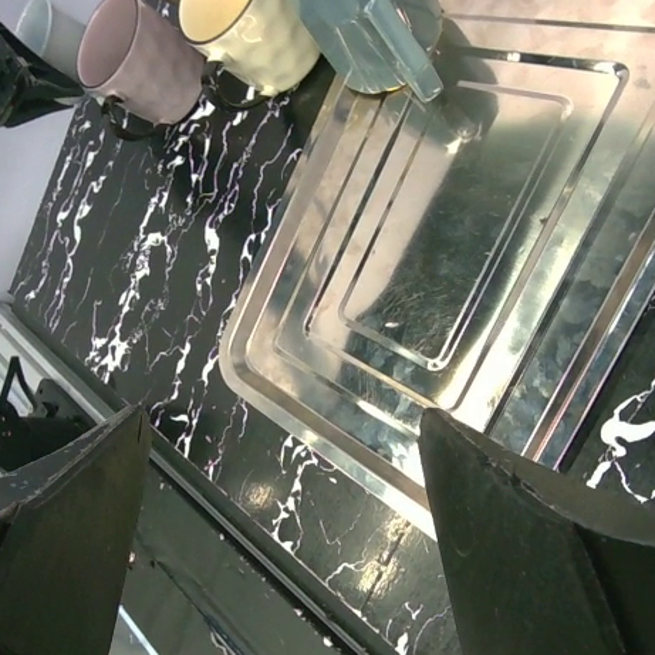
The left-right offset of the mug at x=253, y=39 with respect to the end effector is 23 mm to the left.
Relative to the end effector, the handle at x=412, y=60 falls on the right.
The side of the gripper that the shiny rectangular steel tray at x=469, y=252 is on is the right.
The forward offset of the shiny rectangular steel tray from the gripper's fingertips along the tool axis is 185 mm.
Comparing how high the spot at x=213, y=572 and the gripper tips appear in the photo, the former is lower.
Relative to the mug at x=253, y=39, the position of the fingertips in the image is lower.
